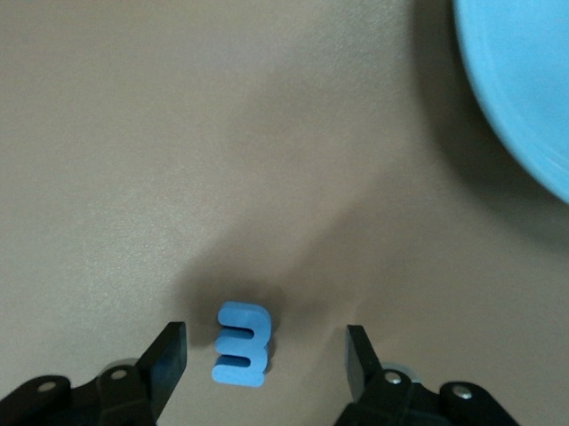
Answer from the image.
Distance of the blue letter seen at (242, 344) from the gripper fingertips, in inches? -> 0.6
